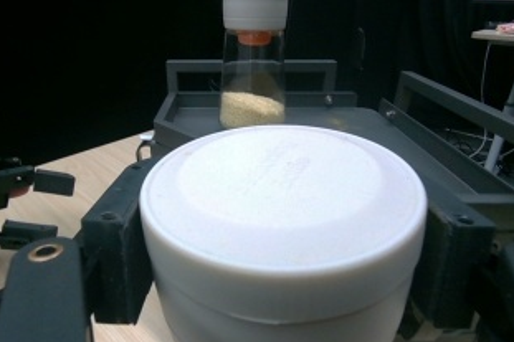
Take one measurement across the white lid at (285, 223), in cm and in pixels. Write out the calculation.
Actual size: about 5.0 cm
Opposite edges: (144, 223), (422, 223)
Size in the image = 422 - 144 = 278 px
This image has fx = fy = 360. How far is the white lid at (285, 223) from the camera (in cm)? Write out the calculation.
Distance = focal length * actual size / size in the image = 360 * 5.0 / 278 = 6.5 cm
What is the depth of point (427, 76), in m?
2.075
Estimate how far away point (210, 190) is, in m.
0.074
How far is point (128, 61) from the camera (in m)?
1.300
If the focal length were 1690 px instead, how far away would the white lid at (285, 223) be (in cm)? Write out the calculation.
Distance = focal length * actual size / size in the image = 1690 * 5.0 / 278 = 30.4 cm
